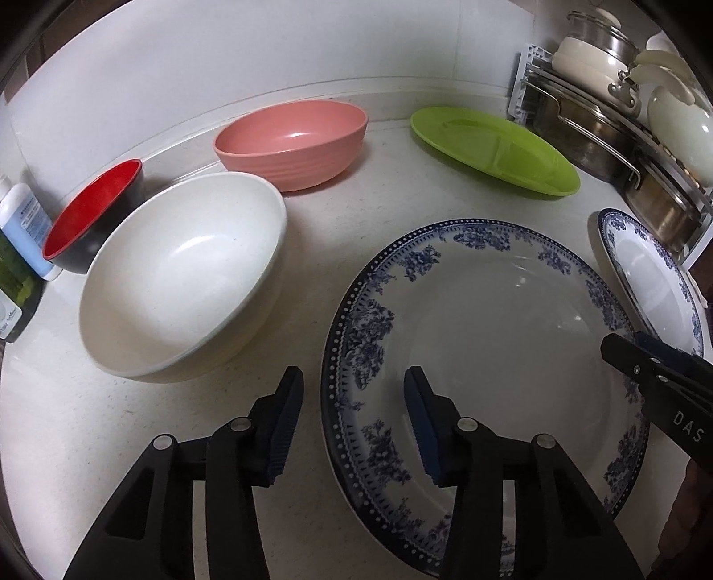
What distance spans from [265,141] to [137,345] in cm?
19.8

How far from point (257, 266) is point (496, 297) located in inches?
5.41

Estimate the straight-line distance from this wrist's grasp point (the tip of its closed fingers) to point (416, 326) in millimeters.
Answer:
39

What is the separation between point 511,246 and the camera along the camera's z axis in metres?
0.155

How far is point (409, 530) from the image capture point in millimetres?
74

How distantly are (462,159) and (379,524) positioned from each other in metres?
0.252

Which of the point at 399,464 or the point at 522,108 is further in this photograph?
the point at 522,108

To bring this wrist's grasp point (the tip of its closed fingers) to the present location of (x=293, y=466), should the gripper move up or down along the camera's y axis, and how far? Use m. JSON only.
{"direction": "down", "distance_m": 0.035}

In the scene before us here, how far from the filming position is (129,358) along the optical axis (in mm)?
92

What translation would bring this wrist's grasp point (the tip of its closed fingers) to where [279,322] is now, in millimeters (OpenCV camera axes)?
(-38, -25, 8)

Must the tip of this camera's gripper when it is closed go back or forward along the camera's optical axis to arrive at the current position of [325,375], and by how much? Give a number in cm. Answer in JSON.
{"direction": "back", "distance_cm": 2.2}

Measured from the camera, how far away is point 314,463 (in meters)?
0.102

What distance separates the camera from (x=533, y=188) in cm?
18.4

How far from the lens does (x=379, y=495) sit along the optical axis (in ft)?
0.272

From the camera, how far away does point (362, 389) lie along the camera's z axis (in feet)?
0.357

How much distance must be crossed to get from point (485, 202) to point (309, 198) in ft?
0.462

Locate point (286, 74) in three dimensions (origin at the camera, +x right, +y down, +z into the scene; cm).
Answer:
(-7.0, -24.0, 20.7)

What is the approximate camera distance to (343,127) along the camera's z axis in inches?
7.92

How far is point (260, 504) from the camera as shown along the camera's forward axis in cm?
9.0

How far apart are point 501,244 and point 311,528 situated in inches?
7.37

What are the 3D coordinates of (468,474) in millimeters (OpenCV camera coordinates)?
(29, 44, 56)

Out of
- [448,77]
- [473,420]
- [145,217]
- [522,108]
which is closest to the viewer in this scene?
[473,420]

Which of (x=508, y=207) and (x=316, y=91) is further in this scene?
(x=316, y=91)

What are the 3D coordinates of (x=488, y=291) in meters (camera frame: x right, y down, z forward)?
(0.079, -0.007, 0.147)

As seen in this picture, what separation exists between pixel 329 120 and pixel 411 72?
0.541ft

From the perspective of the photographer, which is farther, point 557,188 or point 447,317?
point 557,188

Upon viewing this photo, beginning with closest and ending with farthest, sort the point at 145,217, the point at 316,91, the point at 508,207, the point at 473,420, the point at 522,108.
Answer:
the point at 473,420 → the point at 145,217 → the point at 508,207 → the point at 316,91 → the point at 522,108
